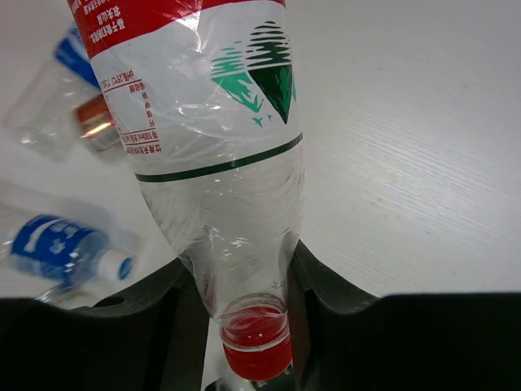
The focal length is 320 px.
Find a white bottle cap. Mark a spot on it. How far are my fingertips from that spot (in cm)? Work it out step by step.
Where the fingertips would meet: pixel (250, 239), depth: about 14.9 cm
White bottle cap: pixel (116, 264), depth: about 35.2 cm
Forward = object depth - fingertip depth = 35.2 - 14.9 = 20.3 cm
Right of the fingertips: about -15.5 cm
Down from the fingertips: about 5.4 cm
Total distance = sqrt(forward^2 + right^2 + down^2) = sqrt(20.3^2 + (-15.5)^2 + 5.4^2) = 26.1 cm
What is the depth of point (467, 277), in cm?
31.1
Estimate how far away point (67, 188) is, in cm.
38.3
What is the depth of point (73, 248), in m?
0.32
